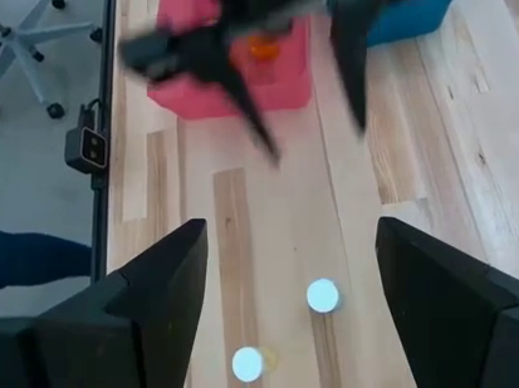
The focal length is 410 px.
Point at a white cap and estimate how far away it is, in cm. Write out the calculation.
Location: (321, 293)
Opposite edges: (322, 279), (322, 313)
Apparent size = 313 − 279 = 34 px
Real size ≈ 2.7 cm
Depth = focal length × real size / apparent size = 410 × 2.7 / 34 = 32.6 cm
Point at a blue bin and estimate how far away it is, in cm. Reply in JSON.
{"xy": [411, 18], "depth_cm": 43.0}
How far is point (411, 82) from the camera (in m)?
0.446
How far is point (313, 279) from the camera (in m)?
0.405
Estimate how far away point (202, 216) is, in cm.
46.7
